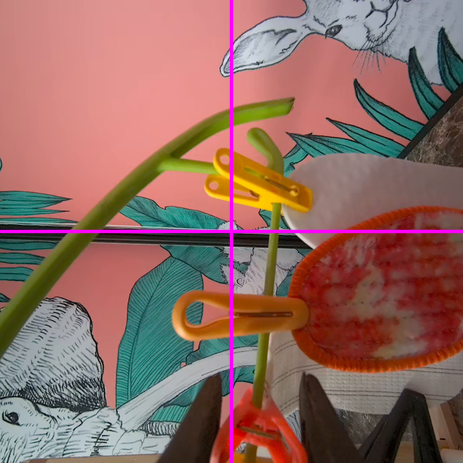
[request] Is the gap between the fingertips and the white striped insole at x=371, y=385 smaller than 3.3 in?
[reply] no
